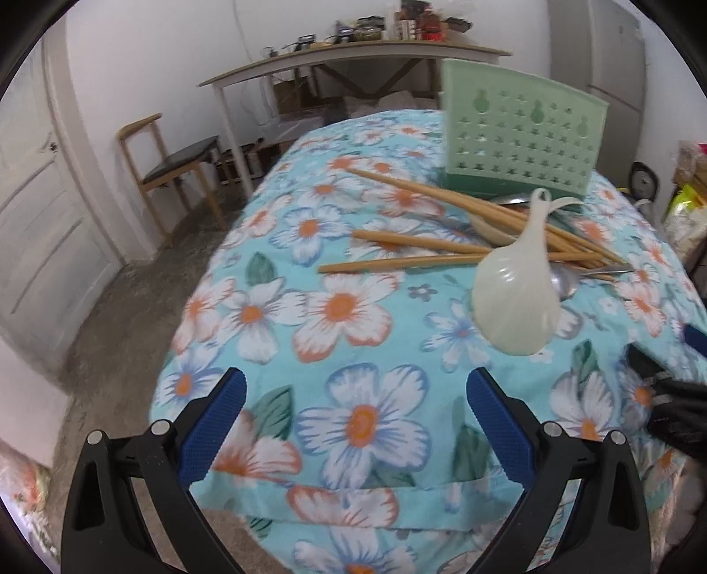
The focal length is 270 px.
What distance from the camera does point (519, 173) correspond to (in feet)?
0.706

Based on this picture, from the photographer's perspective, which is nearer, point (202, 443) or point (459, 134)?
point (202, 443)

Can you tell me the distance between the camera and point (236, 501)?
10.0 centimetres

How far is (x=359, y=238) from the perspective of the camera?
19.5 cm

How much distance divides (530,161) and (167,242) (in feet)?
4.809

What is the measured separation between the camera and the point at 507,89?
0.511ft

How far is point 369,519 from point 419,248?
0.171 meters

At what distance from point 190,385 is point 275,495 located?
8.3 centimetres

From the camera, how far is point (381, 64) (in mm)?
1310

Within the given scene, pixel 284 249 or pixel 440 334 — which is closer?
pixel 440 334

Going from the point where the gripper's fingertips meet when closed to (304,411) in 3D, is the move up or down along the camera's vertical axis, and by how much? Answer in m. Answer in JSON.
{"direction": "down", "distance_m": 0.021}

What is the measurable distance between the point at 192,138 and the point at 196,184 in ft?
1.021

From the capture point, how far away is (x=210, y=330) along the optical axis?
0.535 ft

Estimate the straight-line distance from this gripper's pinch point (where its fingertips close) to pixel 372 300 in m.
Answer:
0.046

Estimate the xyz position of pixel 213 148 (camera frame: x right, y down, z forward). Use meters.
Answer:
(-0.669, -0.709, 1.027)

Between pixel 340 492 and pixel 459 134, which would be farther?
pixel 459 134

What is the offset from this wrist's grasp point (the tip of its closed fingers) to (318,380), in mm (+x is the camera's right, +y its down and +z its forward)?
(-17, 7, 2)

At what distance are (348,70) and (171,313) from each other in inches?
71.61

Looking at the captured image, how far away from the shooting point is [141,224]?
1.031 metres

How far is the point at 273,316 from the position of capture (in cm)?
16.1

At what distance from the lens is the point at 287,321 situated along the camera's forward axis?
15.8 cm

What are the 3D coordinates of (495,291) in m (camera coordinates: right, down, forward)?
(0.082, -0.004, 0.142)

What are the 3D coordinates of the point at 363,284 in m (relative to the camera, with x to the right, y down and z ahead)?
(0.006, -0.008, 0.170)

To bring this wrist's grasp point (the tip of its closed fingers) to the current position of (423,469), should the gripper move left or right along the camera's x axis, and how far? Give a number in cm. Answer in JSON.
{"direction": "right", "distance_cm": 3.2}

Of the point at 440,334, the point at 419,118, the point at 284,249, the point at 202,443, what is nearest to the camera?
the point at 202,443

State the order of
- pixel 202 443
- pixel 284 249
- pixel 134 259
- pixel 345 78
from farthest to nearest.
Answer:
pixel 345 78 → pixel 134 259 → pixel 284 249 → pixel 202 443

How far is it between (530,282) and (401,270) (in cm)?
8.4
